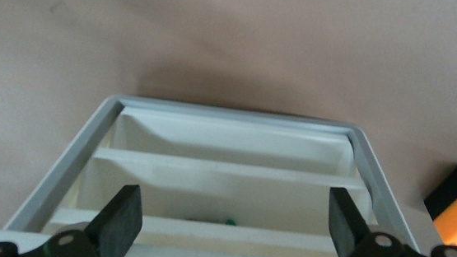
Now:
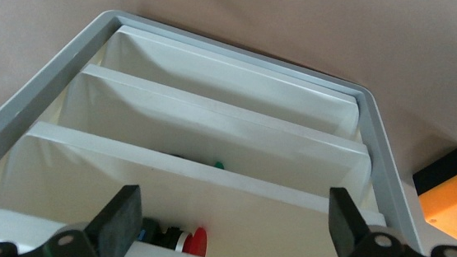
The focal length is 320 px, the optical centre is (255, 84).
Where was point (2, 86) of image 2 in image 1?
[20, 182]
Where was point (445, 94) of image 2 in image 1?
[429, 117]
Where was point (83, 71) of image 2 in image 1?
[94, 155]
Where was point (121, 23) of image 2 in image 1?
[123, 105]
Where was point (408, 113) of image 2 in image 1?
[400, 141]
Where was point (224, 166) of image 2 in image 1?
[235, 223]
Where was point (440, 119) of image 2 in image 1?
[432, 141]
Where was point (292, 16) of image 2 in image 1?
[274, 72]
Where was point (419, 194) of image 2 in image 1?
[433, 219]
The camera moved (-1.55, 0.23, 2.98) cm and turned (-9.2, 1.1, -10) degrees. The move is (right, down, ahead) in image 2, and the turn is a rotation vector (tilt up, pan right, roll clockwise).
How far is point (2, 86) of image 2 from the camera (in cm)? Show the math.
In image 1: (20, 182)
Lens distortion: small
With the camera's turn undone = (20, 182) rotated by (9.2, -1.1, 10) degrees = (8, 88)
Parallax in x = 8 − 2 = 6 px, too small to triangulate
Depth ≈ 42.2 cm
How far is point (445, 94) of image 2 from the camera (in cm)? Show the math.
In image 1: (429, 117)
Lens distortion: small
With the camera's turn undone = (429, 117) rotated by (9.2, -1.1, 10) degrees = (416, 94)
Parallax in x = 416 − 445 = -29 px
Pixels from centre = 416 − 255 = 161 px
Depth = (focal length × move right − pixels from centre × move ahead) / parallax = (320 × (-1.55) − 161 × 2.98) / (-29) = (-496 − 479.78) / (-29) = -975.78 / (-29) = 33.6 cm
